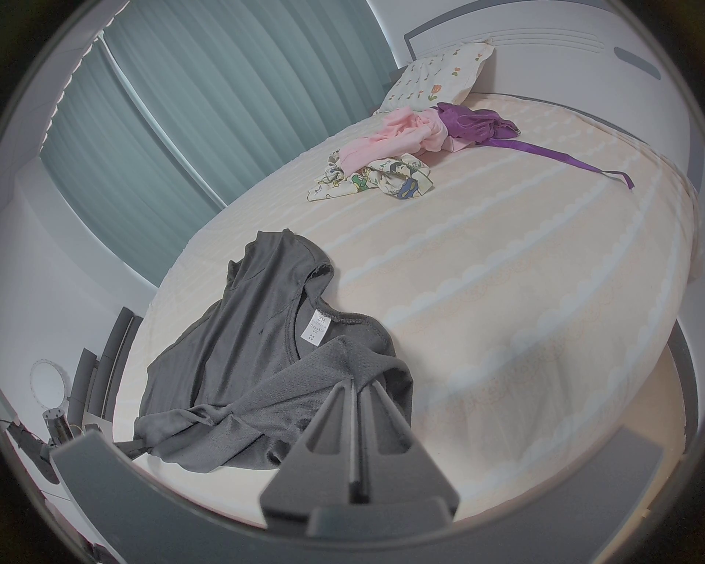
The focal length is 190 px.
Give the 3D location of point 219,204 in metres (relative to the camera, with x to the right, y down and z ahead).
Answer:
(-1.163, -0.682, 1.391)

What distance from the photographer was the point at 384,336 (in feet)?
0.530

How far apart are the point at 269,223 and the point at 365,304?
1.307ft

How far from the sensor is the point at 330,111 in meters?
1.131

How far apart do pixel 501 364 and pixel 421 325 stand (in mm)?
72

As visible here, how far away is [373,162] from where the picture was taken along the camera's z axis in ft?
0.967

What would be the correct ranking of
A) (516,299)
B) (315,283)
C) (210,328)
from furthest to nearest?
(210,328)
(315,283)
(516,299)

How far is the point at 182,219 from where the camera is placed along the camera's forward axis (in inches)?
53.34

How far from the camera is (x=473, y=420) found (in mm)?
99

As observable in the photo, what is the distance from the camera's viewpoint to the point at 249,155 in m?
1.205

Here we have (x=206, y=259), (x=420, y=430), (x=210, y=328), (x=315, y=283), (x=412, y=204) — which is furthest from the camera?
(x=206, y=259)

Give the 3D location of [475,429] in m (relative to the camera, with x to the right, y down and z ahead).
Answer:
(0.084, 0.100, 0.095)

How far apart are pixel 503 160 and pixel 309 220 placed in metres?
0.383

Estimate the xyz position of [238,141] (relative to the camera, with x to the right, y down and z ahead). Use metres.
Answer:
(-0.857, -1.068, 1.103)

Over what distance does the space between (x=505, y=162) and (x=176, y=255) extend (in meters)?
2.541

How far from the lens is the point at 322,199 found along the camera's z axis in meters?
0.401

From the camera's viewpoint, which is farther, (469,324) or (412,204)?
(412,204)

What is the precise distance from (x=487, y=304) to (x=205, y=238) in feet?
3.785

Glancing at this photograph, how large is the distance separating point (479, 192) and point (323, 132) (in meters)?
1.501

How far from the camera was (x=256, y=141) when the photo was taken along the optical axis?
1.145m

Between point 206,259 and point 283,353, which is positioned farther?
point 206,259

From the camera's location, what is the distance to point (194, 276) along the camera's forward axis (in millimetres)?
545
